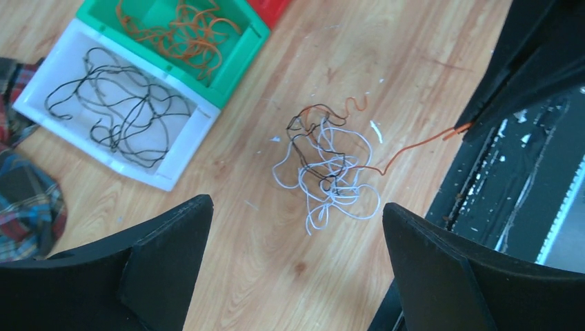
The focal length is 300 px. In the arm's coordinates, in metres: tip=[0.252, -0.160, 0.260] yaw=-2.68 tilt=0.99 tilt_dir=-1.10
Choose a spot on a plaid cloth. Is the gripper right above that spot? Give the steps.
Plaid cloth: at (33, 210)
Where the gripper would land: (300, 204)
Error right in the picture ≈ -0.339 m
Error up in the picture ≈ -0.014 m
Picture right, in the arm's axes = (cos(yaw), sin(yaw)) = (cos(-2.68), sin(-2.68)) = (-0.895, -0.445)
Picture up, in the arm's axes = (-sin(yaw), cos(yaw)) = (0.445, -0.895)
Move = error right * picture right + error up * picture up = -0.339 * (-0.895, -0.445) + (-0.014) * (0.445, -0.895) = (0.297, 0.163) m
Goal = tip + move = (0.252, -0.160) + (0.297, 0.163) = (0.549, 0.003) m
Distance to move = sqrt(0.297^2 + 0.163^2) = 0.339 m
Lined up (within 0.02 m)? 0.339 >= 0.02, so no
